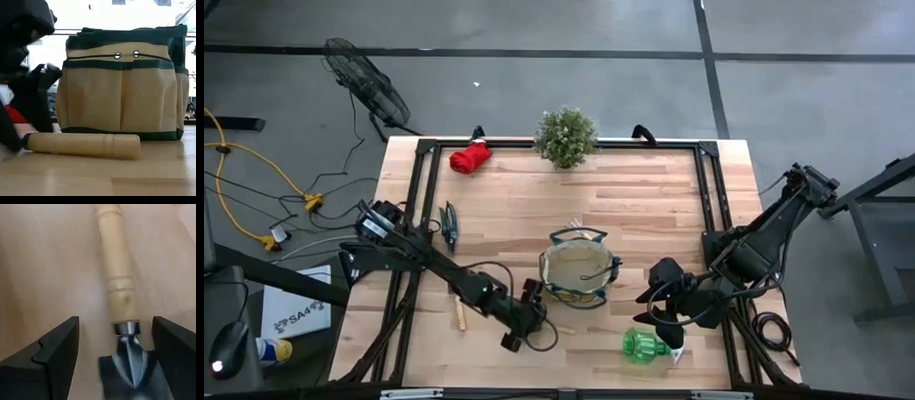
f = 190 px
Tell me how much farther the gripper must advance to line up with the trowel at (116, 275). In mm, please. Roughly 9 millimetres ahead of the tips.
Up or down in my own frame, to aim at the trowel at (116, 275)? Up, in the image.
